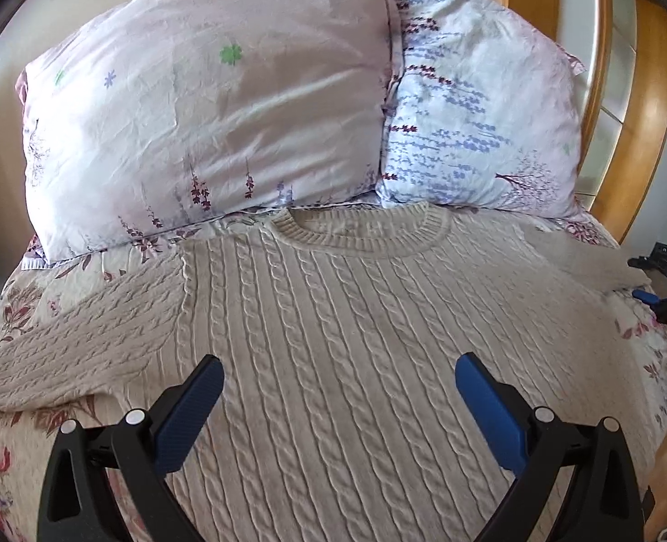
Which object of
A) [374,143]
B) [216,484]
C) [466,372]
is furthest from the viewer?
[374,143]

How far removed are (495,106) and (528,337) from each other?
0.30 meters

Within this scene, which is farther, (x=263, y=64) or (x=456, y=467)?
(x=263, y=64)

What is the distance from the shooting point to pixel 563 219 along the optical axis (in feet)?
1.28

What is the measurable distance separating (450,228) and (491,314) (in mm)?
133

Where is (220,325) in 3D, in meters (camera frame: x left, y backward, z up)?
(0.093, -0.214, -0.044)

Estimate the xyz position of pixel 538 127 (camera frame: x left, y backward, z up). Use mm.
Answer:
(-304, -296, 219)

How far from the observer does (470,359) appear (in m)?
0.09

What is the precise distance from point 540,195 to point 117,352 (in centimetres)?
56.5

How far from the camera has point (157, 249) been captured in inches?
11.26

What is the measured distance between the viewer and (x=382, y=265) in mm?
273

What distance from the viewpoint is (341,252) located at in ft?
0.93

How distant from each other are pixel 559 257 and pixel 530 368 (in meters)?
0.21

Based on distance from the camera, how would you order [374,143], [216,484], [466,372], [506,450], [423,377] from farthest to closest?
[374,143] > [423,377] > [216,484] > [466,372] > [506,450]

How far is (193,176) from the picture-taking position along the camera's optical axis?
0.26 m

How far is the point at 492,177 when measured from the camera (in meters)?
0.33

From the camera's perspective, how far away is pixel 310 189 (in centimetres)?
32.2

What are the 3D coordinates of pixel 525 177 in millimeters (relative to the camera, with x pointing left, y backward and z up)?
(-278, -324, 139)

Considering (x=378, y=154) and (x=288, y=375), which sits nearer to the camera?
(x=288, y=375)

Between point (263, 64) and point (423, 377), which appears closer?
point (423, 377)

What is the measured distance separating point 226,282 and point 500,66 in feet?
1.51

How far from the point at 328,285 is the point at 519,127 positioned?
1.145 ft

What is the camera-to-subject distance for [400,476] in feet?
0.44
